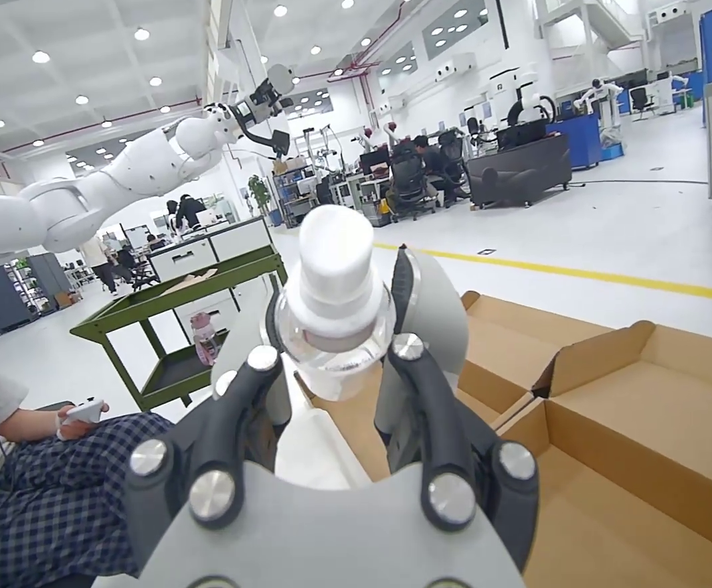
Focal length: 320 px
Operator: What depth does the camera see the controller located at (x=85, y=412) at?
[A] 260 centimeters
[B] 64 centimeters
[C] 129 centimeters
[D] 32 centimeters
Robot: [B]
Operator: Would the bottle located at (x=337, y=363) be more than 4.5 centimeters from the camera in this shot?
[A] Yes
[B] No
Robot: [A]
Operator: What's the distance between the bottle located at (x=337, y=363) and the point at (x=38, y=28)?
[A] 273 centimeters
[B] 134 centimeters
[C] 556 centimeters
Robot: [C]
